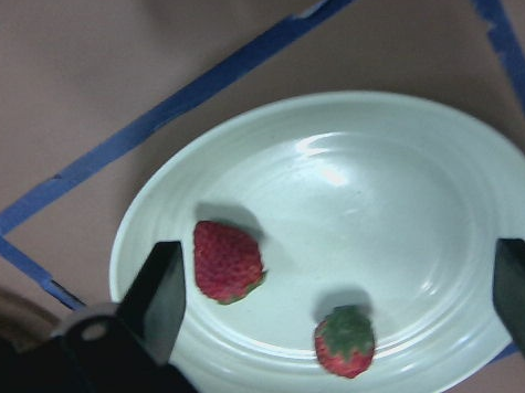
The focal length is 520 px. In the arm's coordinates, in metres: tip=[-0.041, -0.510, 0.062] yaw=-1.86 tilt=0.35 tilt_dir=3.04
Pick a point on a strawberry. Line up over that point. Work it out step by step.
Strawberry: pixel (229, 272)
Going straight down, the gripper lands at: (319, 141)
Offset right in the picture: about -0.041 m
Offset up in the picture: about -0.051 m
Picture right, in the arm's axes = (cos(yaw), sin(yaw)) = (cos(-1.86), sin(-1.86)) = (-0.285, -0.958)
Picture up, in the arm's axes = (-sin(yaw), cos(yaw)) = (0.958, -0.285)
Move = offset right * picture right + offset up * picture up = -0.041 * (-0.285, -0.958) + (-0.051) * (0.958, -0.285) = (-0.037, 0.054) m
Goal = tip + move = (-0.041, -0.510) + (-0.037, 0.054) = (-0.078, -0.456) m
Length of the move = sqrt((-0.037)^2 + 0.054^2) = 0.065 m
Lined up already (within 0.02 m)? 0.065 >= 0.02, so no
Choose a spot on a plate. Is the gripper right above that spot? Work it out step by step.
Plate: pixel (376, 199)
Going straight down, the gripper lands at: (319, 141)
Offset right in the picture: about 0.026 m
Offset up in the picture: about -0.035 m
Picture right, in the arm's axes = (cos(yaw), sin(yaw)) = (cos(-1.86), sin(-1.86)) = (-0.285, -0.958)
Picture up, in the arm's axes = (-sin(yaw), cos(yaw)) = (0.958, -0.285)
Move = offset right * picture right + offset up * picture up = 0.026 * (-0.285, -0.958) + (-0.035) * (0.958, -0.285) = (-0.041, -0.015) m
Goal = tip + move = (-0.041, -0.510) + (-0.041, -0.015) = (-0.082, -0.525) m
Length of the move = sqrt((-0.041)^2 + (-0.015)^2) = 0.044 m
Lined up (within 0.02 m)? 0.044 >= 0.02, so no
